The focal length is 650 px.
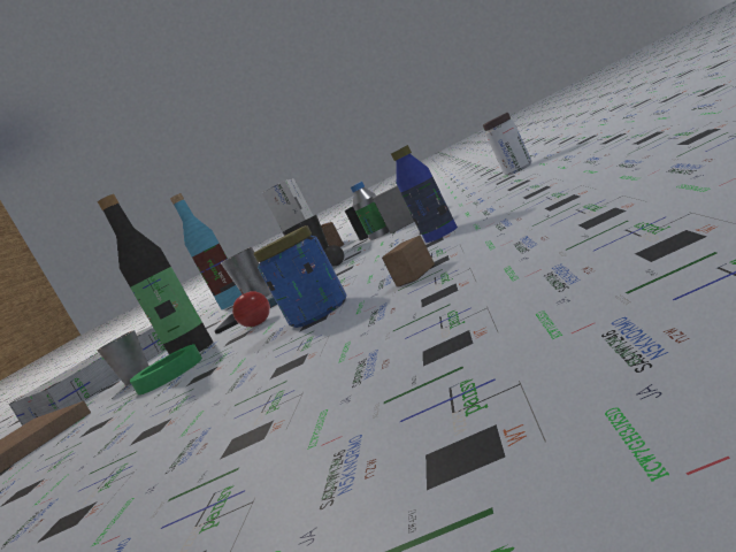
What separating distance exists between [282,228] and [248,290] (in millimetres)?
163

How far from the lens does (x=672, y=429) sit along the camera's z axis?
0.255 m

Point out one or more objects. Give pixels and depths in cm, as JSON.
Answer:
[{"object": "jar", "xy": [507, 144], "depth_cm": 131.2}, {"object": "cup", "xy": [124, 357], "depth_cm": 114.0}, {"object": "bottle", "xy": [422, 197], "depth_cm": 99.1}]

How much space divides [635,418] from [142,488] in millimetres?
402

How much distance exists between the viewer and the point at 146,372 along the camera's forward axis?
1030 mm

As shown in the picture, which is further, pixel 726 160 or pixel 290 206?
pixel 290 206

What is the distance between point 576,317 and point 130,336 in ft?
3.030

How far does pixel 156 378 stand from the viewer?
962 millimetres

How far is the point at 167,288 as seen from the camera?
3.589 ft

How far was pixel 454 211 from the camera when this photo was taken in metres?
1.229

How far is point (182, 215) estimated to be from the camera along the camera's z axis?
160.0 centimetres

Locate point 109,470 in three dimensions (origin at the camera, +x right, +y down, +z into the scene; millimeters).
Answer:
(-250, 189, 631)

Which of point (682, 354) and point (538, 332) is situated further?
point (538, 332)

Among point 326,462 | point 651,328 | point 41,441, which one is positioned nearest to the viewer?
point 651,328

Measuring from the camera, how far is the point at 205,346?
3.662ft

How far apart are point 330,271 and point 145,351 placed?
674mm

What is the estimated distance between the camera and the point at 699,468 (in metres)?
0.226

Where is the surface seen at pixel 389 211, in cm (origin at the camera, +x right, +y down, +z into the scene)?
(4.5, -13.8, 138.1)
